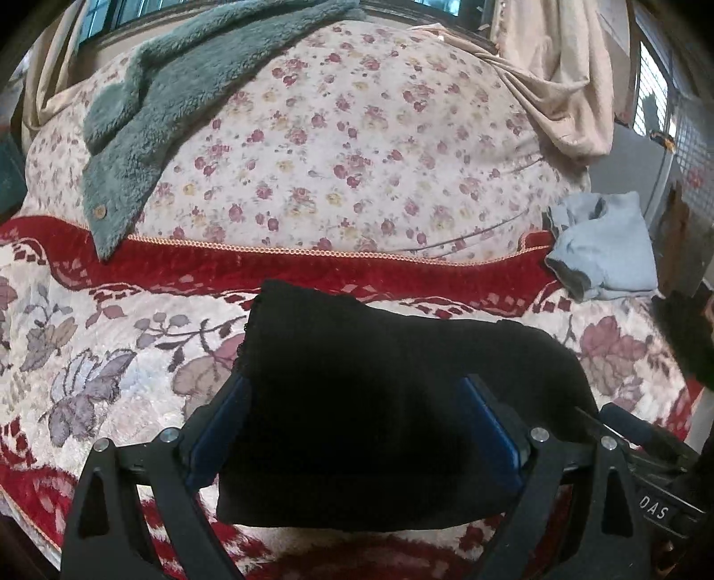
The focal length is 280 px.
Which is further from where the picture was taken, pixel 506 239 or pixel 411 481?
pixel 506 239

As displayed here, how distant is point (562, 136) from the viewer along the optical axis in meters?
0.421

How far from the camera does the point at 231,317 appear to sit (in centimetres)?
31.4

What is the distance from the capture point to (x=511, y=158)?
0.505m

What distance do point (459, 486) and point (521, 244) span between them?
1.752ft

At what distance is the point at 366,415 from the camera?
0.455ft

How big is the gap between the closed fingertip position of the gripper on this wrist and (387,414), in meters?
0.036

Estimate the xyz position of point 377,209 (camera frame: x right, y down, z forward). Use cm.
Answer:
(3.9, -15.5, 45.1)

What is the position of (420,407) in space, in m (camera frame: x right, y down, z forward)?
(0.039, 0.064, 0.152)

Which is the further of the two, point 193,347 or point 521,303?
point 521,303

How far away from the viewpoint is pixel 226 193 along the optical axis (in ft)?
1.305

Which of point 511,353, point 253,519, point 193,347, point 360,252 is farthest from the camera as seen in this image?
point 360,252

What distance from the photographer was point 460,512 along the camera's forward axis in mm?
119

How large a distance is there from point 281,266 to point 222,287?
0.327 ft

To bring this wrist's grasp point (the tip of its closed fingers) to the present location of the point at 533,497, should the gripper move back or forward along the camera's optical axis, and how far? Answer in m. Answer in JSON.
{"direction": "back", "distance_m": 0.088}

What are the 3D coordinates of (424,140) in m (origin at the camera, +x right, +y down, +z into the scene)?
(0.138, -0.312, 0.463)

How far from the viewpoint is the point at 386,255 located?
46.7 cm

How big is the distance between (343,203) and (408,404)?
367 millimetres

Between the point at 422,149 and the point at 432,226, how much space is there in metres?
0.161

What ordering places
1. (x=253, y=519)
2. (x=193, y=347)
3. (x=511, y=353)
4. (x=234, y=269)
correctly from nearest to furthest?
(x=253, y=519)
(x=511, y=353)
(x=193, y=347)
(x=234, y=269)

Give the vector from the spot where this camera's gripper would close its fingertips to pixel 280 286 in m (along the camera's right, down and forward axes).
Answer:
(-0.047, -0.043, 0.041)

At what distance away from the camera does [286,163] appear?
414 millimetres

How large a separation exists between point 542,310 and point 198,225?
2.040 ft

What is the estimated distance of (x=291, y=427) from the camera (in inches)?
4.98

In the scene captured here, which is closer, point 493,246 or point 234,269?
point 234,269

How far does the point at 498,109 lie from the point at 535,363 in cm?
56.4

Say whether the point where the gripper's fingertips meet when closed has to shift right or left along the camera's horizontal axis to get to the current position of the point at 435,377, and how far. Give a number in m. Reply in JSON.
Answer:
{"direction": "right", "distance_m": 0.055}
